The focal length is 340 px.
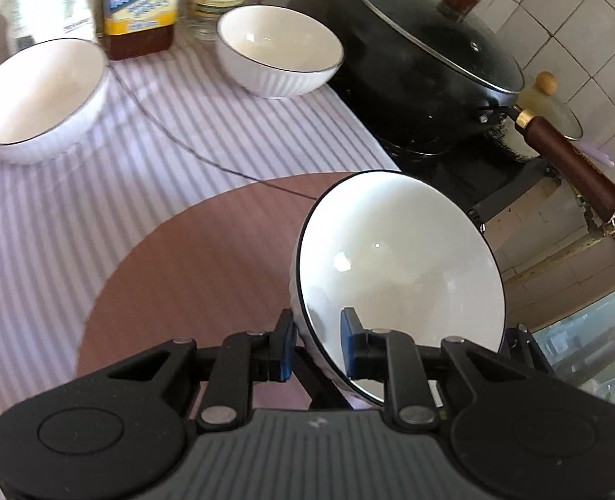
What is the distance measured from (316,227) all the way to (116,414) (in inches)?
5.17

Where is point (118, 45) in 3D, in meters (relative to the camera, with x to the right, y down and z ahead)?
(-0.186, -0.198, 0.248)

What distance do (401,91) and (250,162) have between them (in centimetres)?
17.5

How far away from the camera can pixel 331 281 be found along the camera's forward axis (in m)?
0.18

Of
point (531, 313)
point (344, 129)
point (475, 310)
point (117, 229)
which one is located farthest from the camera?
point (531, 313)

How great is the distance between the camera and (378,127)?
356 millimetres

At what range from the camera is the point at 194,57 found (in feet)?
0.96

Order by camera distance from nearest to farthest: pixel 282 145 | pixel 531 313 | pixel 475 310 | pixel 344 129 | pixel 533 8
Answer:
1. pixel 475 310
2. pixel 282 145
3. pixel 344 129
4. pixel 533 8
5. pixel 531 313

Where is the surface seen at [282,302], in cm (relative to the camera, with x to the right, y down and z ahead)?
(-1.7, 3.6, 23.0)

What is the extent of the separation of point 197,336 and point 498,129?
0.52m

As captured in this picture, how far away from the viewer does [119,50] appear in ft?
0.84

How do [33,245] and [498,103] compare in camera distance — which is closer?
[33,245]

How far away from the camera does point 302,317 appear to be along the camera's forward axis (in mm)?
139

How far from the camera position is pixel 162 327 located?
0.645 feet

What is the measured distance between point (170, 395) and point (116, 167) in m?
0.21

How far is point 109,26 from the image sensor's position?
0.738ft

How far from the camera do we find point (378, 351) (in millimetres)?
102

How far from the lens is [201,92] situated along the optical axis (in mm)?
279

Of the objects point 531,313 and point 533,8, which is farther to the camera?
point 531,313

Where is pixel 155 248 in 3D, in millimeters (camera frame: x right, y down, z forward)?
(-103, 0, 214)

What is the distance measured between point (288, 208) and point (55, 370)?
206 mm

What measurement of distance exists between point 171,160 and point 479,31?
0.37 m

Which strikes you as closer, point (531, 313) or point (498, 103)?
point (498, 103)
